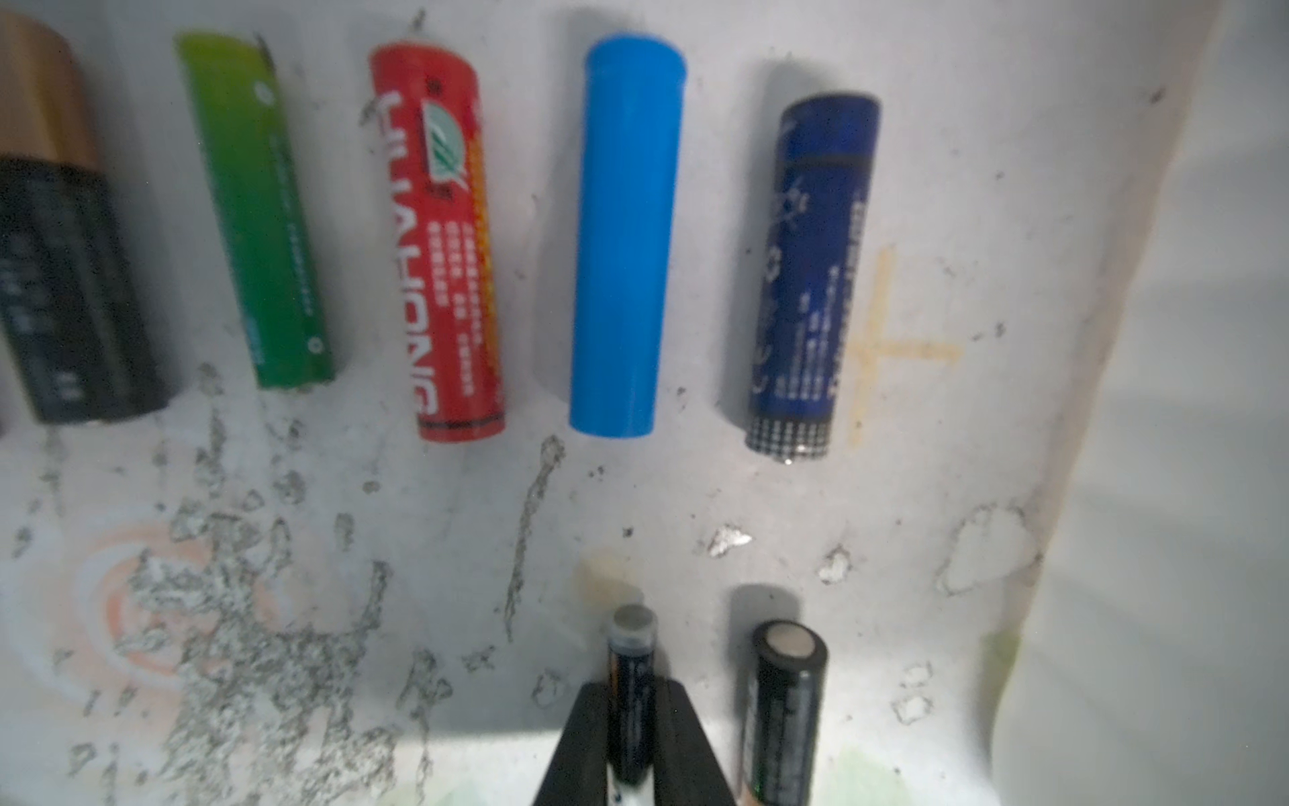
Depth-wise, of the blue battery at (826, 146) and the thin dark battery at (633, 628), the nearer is the blue battery.
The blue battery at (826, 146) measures 1.2 centimetres across.
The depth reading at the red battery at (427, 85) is 5.5 centimetres.
